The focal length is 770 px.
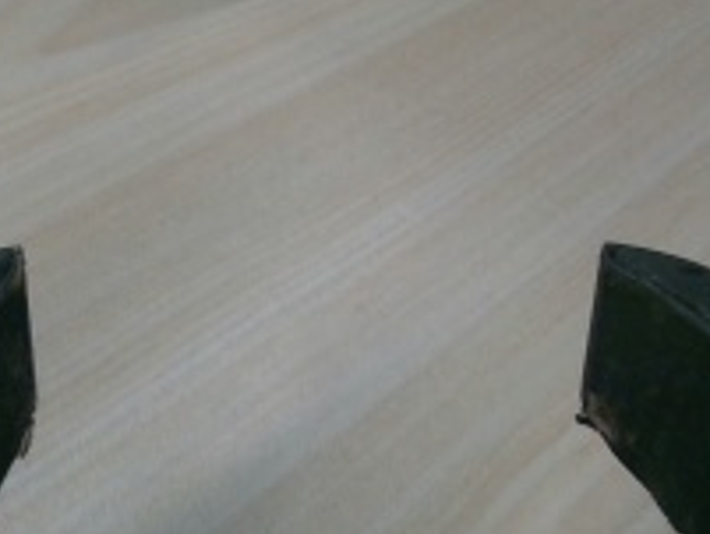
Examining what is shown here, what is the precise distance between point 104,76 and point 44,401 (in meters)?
0.097

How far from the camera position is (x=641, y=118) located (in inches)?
9.27

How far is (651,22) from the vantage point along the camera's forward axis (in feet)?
0.867

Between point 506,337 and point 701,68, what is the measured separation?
130 mm

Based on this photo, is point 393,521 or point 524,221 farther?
point 524,221

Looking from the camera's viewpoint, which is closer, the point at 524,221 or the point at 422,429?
the point at 422,429

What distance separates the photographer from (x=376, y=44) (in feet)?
0.762

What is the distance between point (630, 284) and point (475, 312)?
3.61 inches

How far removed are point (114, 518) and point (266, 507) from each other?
2.9 cm

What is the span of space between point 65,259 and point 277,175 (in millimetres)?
58

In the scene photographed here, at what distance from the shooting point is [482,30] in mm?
246

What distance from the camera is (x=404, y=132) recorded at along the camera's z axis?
0.213 metres

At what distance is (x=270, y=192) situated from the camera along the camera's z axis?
0.192 m

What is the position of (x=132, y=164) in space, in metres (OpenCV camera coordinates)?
(-0.056, -0.026, 0.188)

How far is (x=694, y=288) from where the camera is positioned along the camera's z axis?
0.088 meters

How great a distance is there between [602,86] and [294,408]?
0.145 metres

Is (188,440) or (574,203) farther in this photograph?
(574,203)

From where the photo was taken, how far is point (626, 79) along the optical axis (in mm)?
245

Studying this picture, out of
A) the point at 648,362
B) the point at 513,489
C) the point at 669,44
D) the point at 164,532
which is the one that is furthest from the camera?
the point at 669,44

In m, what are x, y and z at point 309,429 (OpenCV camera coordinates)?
(-0.010, 0.033, 0.159)

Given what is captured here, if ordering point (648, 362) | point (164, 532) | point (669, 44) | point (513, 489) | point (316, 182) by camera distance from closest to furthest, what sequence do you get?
point (648, 362)
point (164, 532)
point (513, 489)
point (316, 182)
point (669, 44)

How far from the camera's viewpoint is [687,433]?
0.278 feet

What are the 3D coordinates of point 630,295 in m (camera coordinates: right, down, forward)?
(0.031, 0.003, 0.093)
